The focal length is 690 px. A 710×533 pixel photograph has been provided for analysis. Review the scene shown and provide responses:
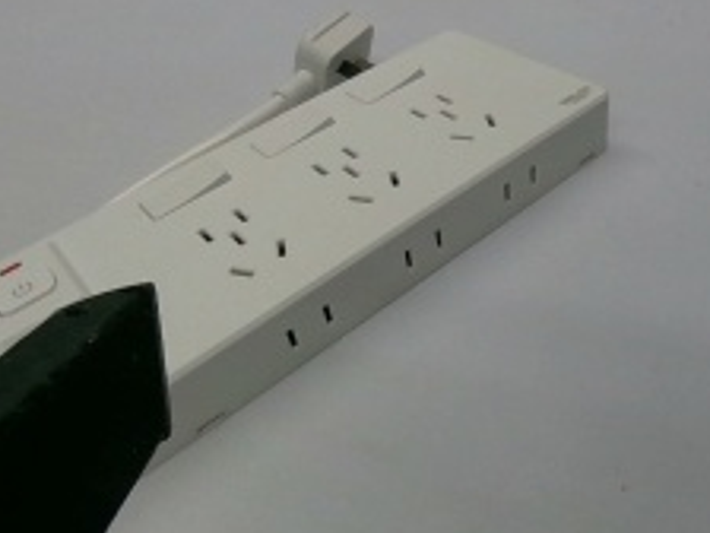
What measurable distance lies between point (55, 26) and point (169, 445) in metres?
0.337

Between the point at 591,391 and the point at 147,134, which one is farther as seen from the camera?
the point at 147,134

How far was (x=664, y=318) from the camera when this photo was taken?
193 mm

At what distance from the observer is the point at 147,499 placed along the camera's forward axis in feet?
0.600

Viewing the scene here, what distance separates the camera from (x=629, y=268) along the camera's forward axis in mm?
209

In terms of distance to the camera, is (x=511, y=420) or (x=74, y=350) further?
(x=511, y=420)

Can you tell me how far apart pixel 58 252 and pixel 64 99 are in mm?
163

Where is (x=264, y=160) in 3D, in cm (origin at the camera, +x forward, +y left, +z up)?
(24.1, 3.0, 3.7)

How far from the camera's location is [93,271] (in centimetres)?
21.4

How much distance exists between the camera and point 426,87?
0.258 meters

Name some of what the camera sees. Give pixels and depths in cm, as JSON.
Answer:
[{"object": "strip", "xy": [299, 220], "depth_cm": 21.5}]

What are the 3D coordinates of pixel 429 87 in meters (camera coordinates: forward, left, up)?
(0.258, -0.028, 0.067)

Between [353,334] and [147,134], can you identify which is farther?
[147,134]

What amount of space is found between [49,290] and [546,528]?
152mm

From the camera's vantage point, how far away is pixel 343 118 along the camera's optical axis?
25.2 centimetres

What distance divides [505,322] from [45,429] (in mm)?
153

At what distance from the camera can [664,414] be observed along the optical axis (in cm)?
17.2

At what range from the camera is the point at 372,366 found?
0.201m
